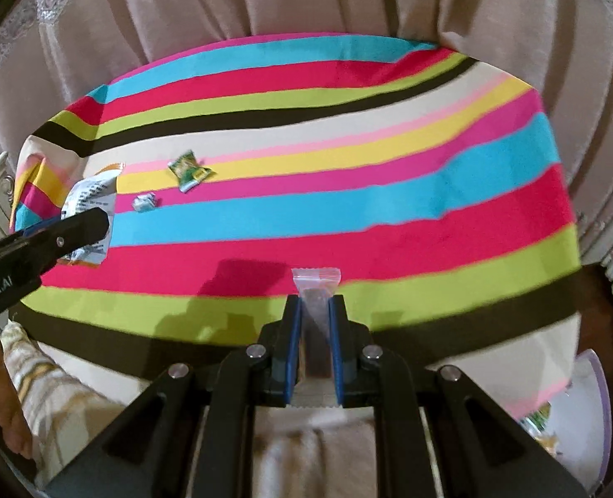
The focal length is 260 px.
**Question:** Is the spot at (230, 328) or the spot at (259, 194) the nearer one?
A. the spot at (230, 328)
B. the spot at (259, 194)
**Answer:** A

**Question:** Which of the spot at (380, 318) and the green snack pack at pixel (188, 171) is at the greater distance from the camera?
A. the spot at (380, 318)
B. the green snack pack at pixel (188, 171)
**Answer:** B

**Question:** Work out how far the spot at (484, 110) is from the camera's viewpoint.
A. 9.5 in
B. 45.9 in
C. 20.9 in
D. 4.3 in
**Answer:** A

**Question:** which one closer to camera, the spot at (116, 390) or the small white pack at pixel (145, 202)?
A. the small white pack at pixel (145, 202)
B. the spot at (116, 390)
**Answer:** B

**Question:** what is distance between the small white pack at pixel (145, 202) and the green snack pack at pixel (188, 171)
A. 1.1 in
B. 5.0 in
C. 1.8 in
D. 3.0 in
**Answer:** D

